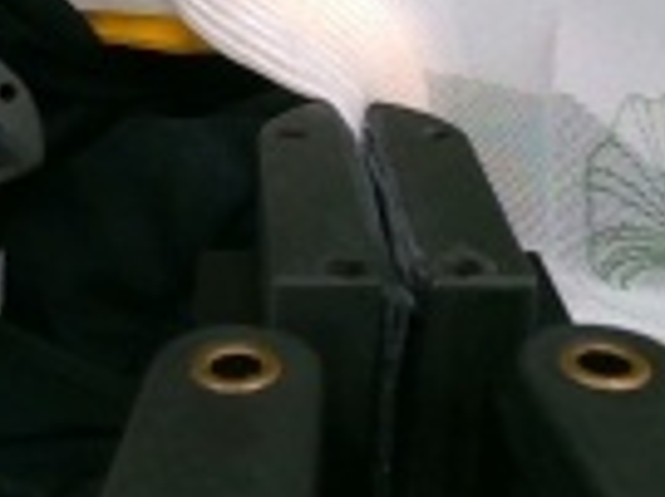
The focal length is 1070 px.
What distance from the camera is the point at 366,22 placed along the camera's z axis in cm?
16.3

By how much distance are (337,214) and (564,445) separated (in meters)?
0.030

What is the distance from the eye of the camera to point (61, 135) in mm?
171

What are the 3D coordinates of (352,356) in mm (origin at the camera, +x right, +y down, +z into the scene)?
(1, 8, 82)

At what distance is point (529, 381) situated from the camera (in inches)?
2.80

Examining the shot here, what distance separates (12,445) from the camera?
14.3cm

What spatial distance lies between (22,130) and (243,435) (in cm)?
11.0

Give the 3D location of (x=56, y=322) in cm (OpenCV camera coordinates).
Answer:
(-4.3, 1.1, 16.5)

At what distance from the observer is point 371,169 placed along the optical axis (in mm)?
103

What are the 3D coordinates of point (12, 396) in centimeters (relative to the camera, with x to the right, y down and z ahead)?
(-4.4, 2.0, 14.7)

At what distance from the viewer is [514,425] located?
2.87 inches

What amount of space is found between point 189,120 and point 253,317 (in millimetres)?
85

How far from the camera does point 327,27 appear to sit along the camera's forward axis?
0.159 metres

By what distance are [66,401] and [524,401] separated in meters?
0.088

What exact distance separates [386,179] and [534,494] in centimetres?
3.4

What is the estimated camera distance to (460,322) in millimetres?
81

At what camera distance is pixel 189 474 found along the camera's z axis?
0.063m
